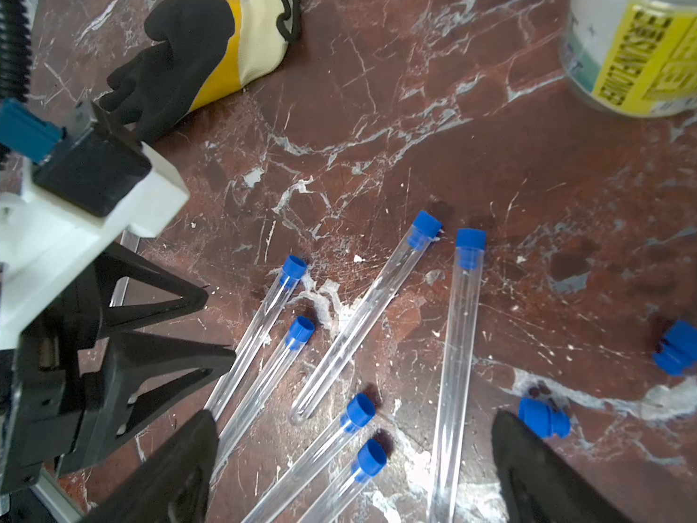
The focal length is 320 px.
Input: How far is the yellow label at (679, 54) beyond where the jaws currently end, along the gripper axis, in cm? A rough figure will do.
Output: Approx. 7 cm.
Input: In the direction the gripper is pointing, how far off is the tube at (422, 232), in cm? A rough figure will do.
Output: Approx. 11 cm.
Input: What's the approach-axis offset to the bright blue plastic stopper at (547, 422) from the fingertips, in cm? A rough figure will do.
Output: Approx. 4 cm.
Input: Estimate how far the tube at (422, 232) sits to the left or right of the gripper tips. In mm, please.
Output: Right by 41 mm.
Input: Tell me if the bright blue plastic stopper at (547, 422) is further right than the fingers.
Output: Yes.
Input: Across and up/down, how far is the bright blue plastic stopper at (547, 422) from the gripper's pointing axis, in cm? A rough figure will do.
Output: Right by 9 cm, down by 5 cm.
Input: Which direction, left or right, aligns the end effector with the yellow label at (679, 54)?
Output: Right.
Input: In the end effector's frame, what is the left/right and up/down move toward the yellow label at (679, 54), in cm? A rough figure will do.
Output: Right by 12 cm, up by 9 cm.
